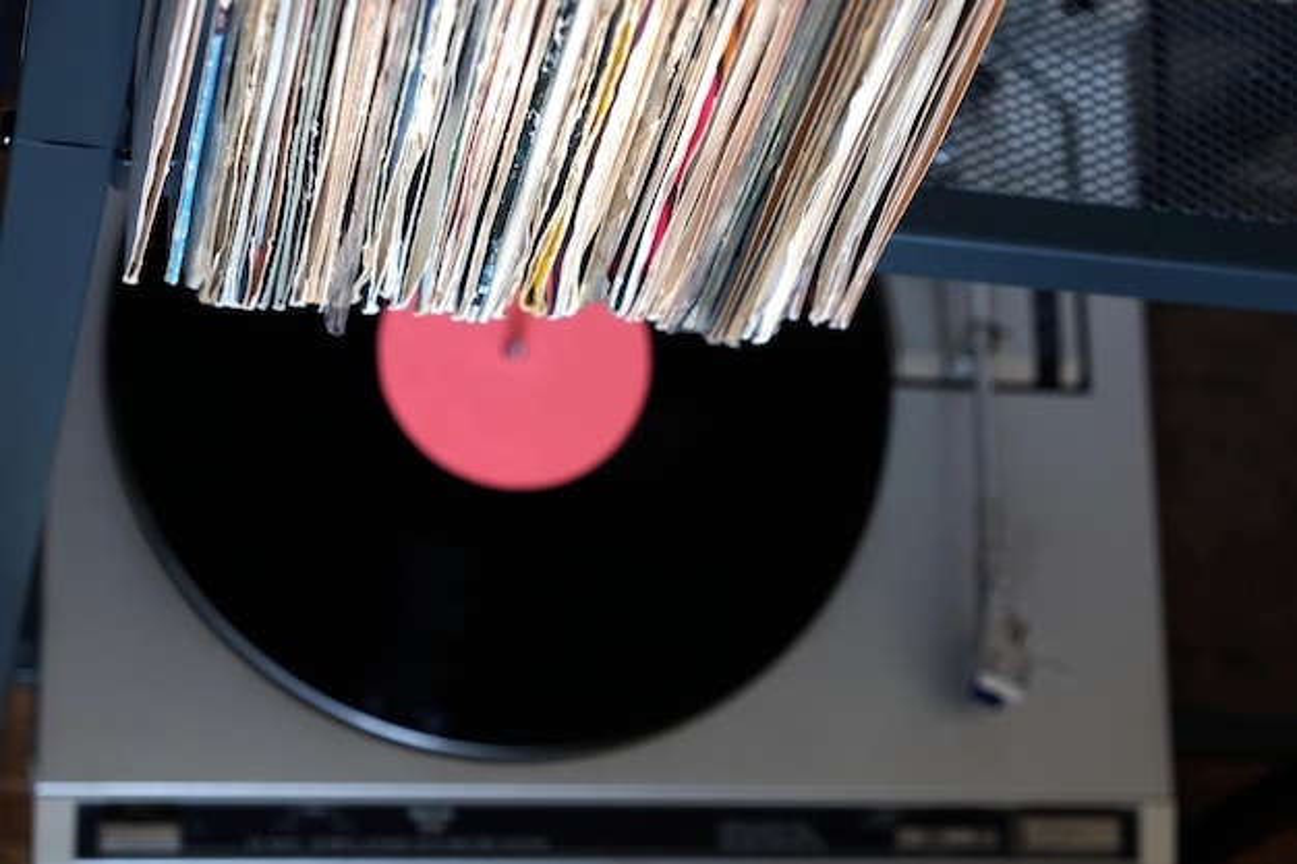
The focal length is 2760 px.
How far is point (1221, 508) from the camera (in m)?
1.288
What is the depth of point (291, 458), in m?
1.023
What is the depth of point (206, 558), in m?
1.019
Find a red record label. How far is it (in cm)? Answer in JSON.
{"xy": [514, 392], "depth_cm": 108.3}
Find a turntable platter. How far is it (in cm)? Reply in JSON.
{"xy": [498, 560], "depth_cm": 103.4}
